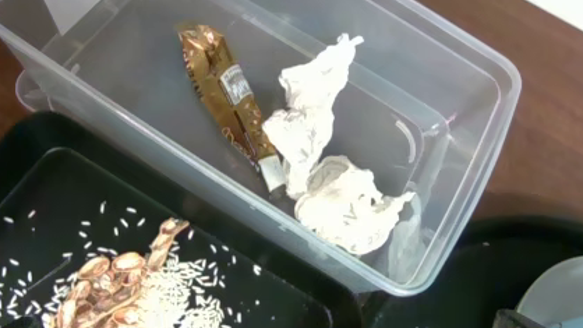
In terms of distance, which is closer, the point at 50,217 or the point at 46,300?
the point at 46,300

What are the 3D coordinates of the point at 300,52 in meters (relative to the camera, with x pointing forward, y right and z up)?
(0.414, 0.008, 0.101)

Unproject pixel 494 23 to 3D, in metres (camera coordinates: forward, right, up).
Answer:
(0.480, 0.209, 0.146)

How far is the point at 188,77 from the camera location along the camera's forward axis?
1.249ft

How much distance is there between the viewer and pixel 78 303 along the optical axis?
0.960ft

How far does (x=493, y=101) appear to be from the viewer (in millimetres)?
324

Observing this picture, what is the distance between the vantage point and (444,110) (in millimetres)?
389

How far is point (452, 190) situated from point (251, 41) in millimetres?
219

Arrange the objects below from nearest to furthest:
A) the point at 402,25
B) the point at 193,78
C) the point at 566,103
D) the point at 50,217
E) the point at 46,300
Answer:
1. the point at 46,300
2. the point at 50,217
3. the point at 402,25
4. the point at 193,78
5. the point at 566,103

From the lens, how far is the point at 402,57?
1.217 ft

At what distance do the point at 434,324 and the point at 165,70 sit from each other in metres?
0.295

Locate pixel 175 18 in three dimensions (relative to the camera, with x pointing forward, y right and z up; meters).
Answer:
(0.403, -0.104, 0.129)

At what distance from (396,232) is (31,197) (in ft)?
0.893

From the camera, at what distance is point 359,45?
0.387 meters

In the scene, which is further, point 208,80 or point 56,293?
point 208,80

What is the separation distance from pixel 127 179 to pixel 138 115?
5.7 centimetres

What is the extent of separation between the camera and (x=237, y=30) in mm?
411

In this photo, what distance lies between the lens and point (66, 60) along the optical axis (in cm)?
36.0

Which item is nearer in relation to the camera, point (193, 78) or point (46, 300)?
point (46, 300)

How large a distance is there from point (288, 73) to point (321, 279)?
0.159 meters

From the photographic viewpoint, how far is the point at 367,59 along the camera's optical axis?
396 mm

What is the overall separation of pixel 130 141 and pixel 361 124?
0.195 metres

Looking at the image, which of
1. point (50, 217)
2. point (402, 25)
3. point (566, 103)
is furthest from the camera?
point (566, 103)
